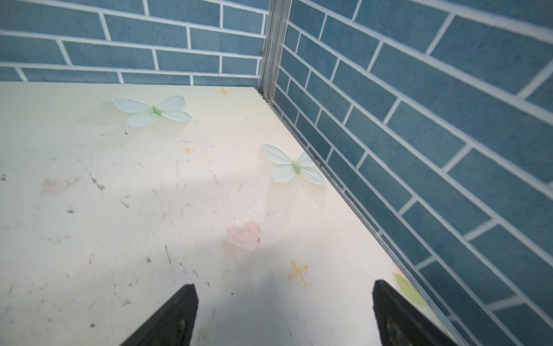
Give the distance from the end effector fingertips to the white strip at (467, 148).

10.0in

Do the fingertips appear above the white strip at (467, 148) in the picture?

no

